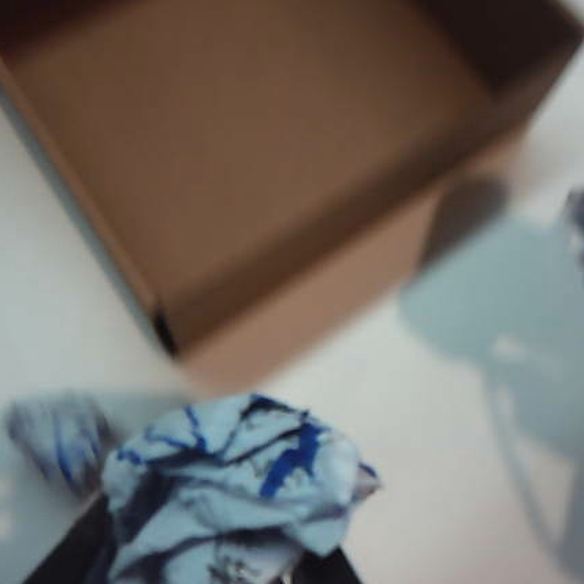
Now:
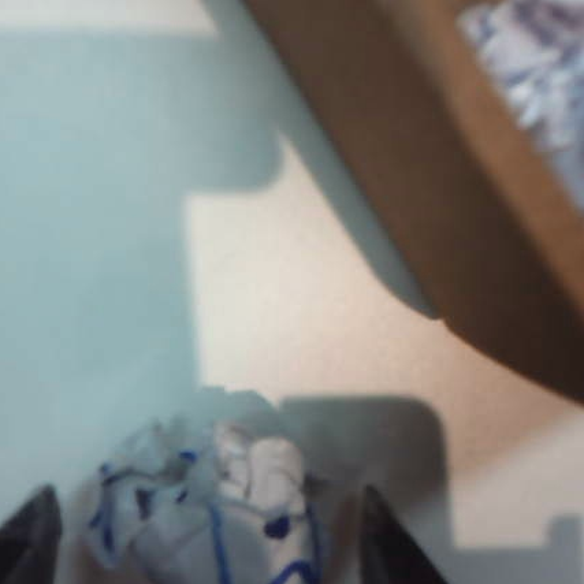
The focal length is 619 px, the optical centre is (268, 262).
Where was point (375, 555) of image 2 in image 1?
on the gripper
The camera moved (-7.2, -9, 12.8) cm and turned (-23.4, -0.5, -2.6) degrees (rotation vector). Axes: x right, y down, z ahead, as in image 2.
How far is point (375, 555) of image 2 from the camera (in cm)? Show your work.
Same point in image 1: it moves with the camera, so can't triangulate
Depth ≈ 8.4 cm
